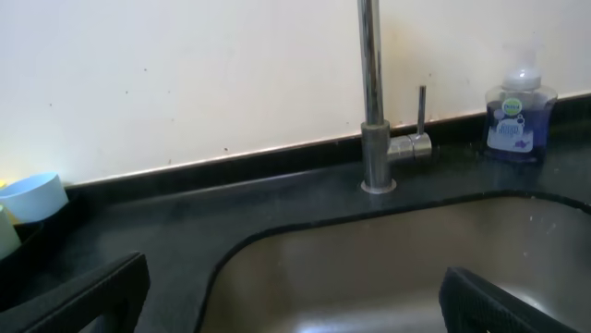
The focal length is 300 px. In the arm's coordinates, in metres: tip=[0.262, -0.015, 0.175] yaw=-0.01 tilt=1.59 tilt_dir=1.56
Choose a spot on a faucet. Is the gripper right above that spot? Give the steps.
Faucet: pixel (407, 147)
Where the gripper would land: below the image
Error right in the image: about 0.123 m
Error up in the image: about 0.292 m
Image right, in the arm's axes = (cos(yaw), sin(yaw)) = (cos(-0.01), sin(-0.01)) = (1.000, -0.010)
Image up, in the arm's axes = (-sin(yaw), cos(yaw)) = (0.010, 1.000)
Move = error right * image right + error up * image up = 0.123 * (1.000, -0.010) + 0.292 * (0.010, 1.000) = (0.126, 0.291) m
New position = tip + move = (0.262, -0.015) + (0.126, 0.291) = (0.388, 0.276) m
Distance to move = sqrt(0.126^2 + 0.291^2) = 0.317 m
Lined up (within 0.02 m)? 0.317 >= 0.02, so no
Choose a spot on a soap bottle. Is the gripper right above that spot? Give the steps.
Soap bottle: pixel (520, 101)
Where the gripper would land: below the image
Error right in the image: about 0.279 m
Error up in the image: about 0.321 m
Image right, in the arm's axes = (cos(yaw), sin(yaw)) = (cos(-0.01), sin(-0.01)) = (1.000, -0.010)
Image up, in the arm's axes = (-sin(yaw), cos(yaw)) = (0.010, 1.000)
Move = error right * image right + error up * image up = 0.279 * (1.000, -0.010) + 0.321 * (0.010, 1.000) = (0.282, 0.318) m
New position = tip + move = (0.262, -0.015) + (0.282, 0.318) = (0.544, 0.303) m
Distance to move = sqrt(0.282^2 + 0.318^2) = 0.425 m
Lined up (within 0.02 m)? 0.425 >= 0.02, so no
